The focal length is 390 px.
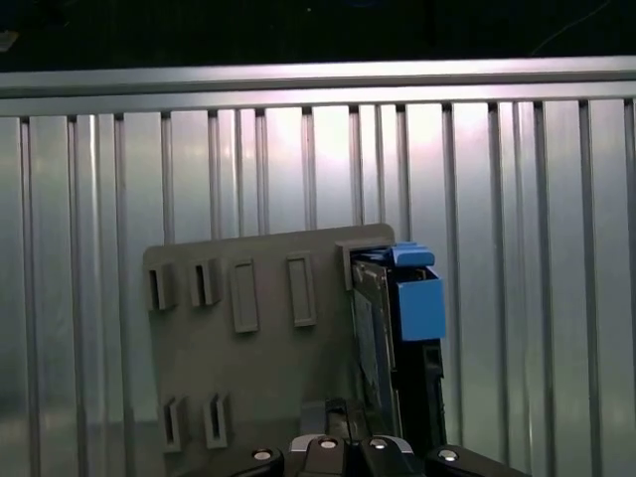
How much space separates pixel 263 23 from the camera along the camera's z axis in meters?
1.144

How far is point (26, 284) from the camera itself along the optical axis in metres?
0.324

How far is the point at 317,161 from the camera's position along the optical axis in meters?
0.331

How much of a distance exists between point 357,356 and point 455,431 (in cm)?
11.1

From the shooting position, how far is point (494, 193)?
334mm

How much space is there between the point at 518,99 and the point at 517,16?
107.6 cm

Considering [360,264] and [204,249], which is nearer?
[360,264]

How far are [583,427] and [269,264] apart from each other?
0.994 ft

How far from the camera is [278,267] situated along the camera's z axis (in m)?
0.321

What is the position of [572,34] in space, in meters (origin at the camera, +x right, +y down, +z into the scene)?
(0.758, -0.623, 1.157)

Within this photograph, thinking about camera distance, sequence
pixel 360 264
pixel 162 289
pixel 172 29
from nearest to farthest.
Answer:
1. pixel 360 264
2. pixel 162 289
3. pixel 172 29

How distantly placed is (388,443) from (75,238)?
31.6 centimetres

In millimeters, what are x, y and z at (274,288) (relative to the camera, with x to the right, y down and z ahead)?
(-36, 37, 321)

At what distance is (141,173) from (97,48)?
3.593ft

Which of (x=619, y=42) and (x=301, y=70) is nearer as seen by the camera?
(x=301, y=70)

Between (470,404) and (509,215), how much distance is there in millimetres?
165

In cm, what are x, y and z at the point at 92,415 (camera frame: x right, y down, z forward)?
(-19.0, 14.5, 32.7)

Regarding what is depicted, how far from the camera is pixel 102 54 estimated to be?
1.148 m

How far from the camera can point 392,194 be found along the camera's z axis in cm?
33.2

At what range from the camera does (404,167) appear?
13.16 inches

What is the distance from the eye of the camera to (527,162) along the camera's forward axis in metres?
0.335

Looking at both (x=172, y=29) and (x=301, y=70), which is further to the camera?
(x=172, y=29)

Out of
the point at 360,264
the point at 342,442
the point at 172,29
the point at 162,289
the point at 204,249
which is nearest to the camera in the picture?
the point at 342,442
